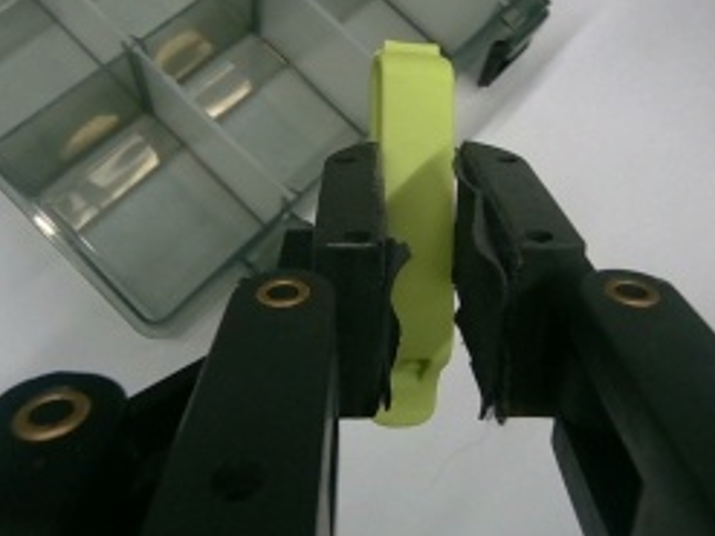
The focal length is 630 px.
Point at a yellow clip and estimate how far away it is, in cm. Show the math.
Position in the image: (412, 70)
Endpoints: (412, 44), (412, 424)
Size in the image = 424 − 44 = 380 px
Real size ≈ 6.1 cm
Depth = focal length × real size ÷ size in the image = 630 × 6.1 ÷ 380 = 10.1 cm
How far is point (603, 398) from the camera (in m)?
0.067
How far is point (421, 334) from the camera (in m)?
0.099
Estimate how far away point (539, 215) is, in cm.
8.6
